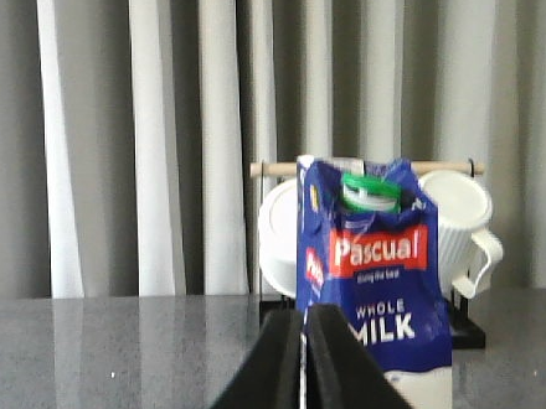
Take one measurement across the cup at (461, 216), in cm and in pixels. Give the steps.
True size ≈ 11.9 cm
Opposite edges: (452, 171), (477, 294)
Apparent size = √((477 - 452)² + (294 - 171)²) = 126 px
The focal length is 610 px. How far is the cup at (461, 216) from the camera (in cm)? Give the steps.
Distance = focal length × true size / apparent size = 610 × 11.9 / 126 = 57.6 cm
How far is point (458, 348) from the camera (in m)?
0.592
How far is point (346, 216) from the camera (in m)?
0.278
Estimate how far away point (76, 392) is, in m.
0.502
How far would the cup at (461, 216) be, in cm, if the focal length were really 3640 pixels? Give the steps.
Distance = focal length × true size / apparent size = 3640 × 11.9 / 126 = 343.8 cm
